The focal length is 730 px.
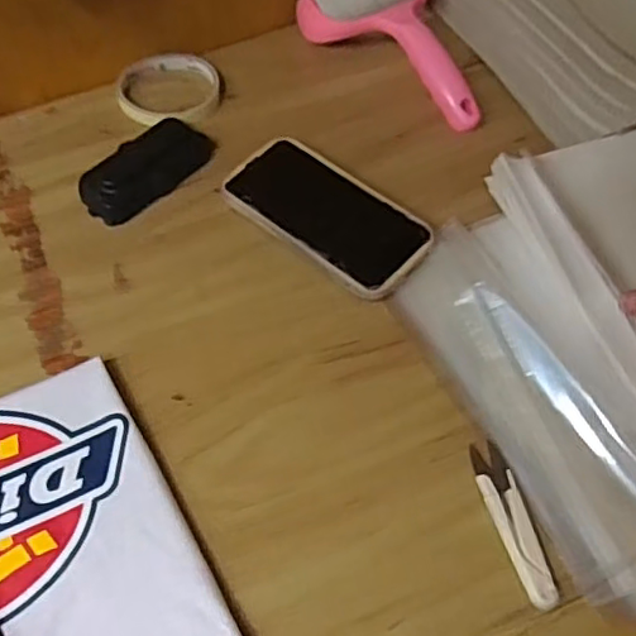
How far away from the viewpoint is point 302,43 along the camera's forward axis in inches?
26.84

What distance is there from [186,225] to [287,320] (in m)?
0.11

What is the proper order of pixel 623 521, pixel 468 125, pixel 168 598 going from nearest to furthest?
pixel 168 598 → pixel 623 521 → pixel 468 125

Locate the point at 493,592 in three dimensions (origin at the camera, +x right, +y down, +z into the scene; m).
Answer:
(0.102, 0.160, 0.423)

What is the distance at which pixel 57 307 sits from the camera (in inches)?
20.37

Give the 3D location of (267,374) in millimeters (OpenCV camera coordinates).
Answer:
(-35, 39, 500)

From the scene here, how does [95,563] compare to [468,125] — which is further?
[468,125]

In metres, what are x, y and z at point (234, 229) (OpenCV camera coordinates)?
(-0.064, -0.067, 0.558)

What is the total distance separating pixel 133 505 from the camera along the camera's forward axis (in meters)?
0.43

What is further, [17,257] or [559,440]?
[17,257]

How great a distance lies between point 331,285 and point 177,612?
25.0cm

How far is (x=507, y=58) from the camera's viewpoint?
0.67 m

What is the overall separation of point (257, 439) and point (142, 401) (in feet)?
0.27

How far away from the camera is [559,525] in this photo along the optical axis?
0.45m

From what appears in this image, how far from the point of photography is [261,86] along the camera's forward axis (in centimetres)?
65.8

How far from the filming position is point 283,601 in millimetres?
412

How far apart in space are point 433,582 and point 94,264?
32.7cm

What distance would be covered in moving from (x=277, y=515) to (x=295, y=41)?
444mm

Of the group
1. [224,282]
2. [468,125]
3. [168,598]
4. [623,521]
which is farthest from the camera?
[468,125]

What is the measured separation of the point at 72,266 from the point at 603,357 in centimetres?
37.9

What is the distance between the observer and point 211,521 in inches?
17.15

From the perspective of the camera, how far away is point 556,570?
43.4cm

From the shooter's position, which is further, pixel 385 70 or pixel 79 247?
pixel 385 70
